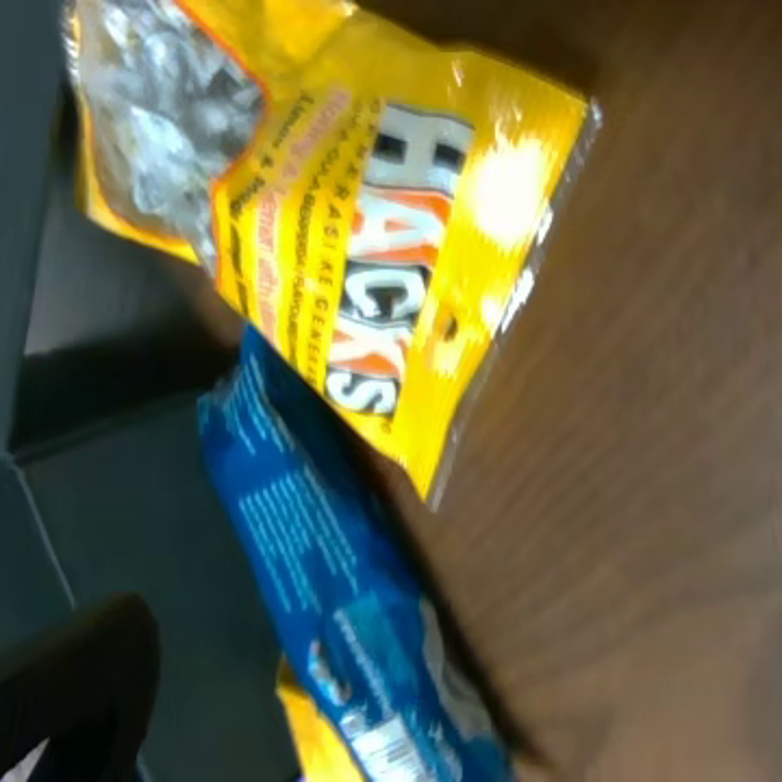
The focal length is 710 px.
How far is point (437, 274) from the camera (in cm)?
16.1
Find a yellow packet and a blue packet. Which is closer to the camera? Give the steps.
Yellow packet: at (339, 159), depth: about 14.9 cm
Blue packet: at (352, 611), depth: about 21.5 cm
Comparison: 14.9 < 21.5
Closer to the camera: yellow packet
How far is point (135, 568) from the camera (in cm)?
24.2
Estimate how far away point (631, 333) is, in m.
0.154
